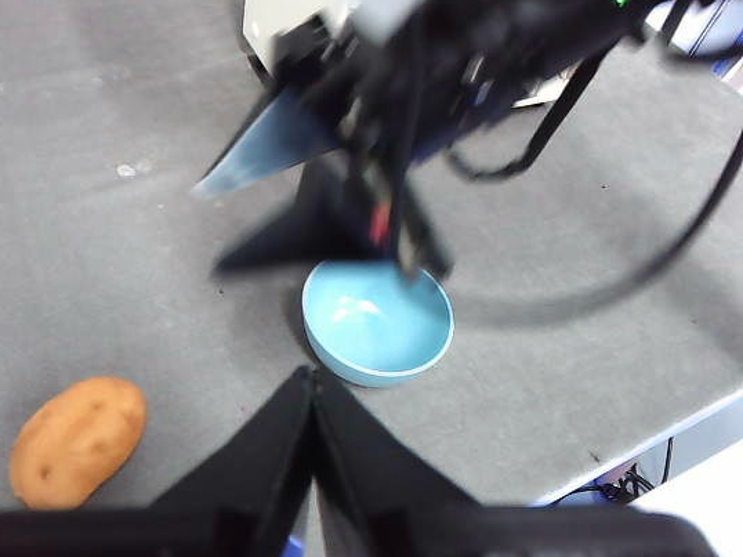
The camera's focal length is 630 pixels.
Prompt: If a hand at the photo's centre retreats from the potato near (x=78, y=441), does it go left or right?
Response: right

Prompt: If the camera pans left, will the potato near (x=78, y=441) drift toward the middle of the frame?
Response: yes

